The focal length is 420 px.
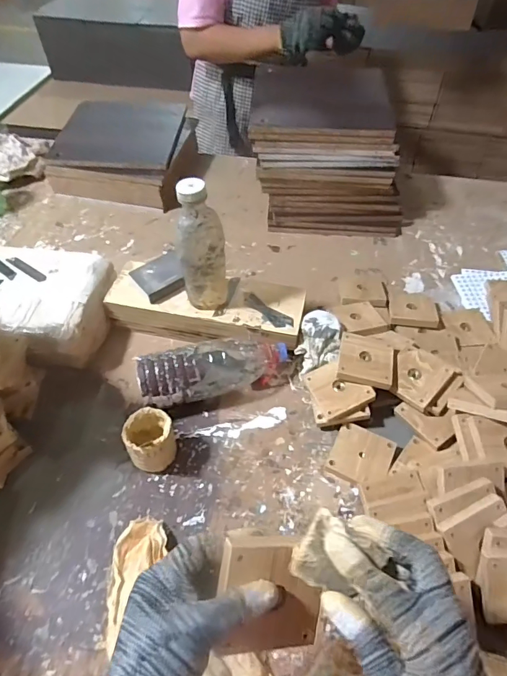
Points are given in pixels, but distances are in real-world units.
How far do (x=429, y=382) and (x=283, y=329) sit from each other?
237mm

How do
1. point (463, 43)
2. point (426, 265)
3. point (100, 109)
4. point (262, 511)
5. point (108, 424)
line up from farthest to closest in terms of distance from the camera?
point (463, 43) > point (100, 109) > point (426, 265) > point (108, 424) > point (262, 511)

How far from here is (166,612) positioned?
0.926 ft

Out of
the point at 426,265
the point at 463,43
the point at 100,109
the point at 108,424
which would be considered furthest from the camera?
the point at 463,43

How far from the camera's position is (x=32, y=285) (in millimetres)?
713

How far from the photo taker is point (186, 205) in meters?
0.58

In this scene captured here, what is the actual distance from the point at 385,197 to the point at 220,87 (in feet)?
2.17

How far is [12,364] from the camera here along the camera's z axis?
1.946 ft

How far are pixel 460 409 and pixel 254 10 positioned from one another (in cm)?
111.2

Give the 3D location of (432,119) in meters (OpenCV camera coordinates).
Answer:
(0.763, -0.932, 1.804)

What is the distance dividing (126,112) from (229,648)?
114.5 cm

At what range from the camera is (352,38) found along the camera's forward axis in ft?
3.55

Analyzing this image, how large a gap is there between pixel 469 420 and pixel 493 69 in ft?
5.51

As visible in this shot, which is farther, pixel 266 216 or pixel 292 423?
pixel 266 216

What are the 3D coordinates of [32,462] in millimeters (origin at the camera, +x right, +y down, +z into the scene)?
(-320, 180, 612)

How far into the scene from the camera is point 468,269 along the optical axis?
89.0cm

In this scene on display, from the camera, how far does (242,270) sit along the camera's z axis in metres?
0.88

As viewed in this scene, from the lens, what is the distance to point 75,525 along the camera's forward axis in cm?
55.4

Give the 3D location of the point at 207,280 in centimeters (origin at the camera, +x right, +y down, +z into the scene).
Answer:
(-7.1, -9.0, 66.4)

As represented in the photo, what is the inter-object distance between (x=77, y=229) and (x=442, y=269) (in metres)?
0.81

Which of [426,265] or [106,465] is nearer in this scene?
[106,465]

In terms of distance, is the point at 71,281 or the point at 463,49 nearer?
the point at 71,281

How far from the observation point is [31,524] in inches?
21.86
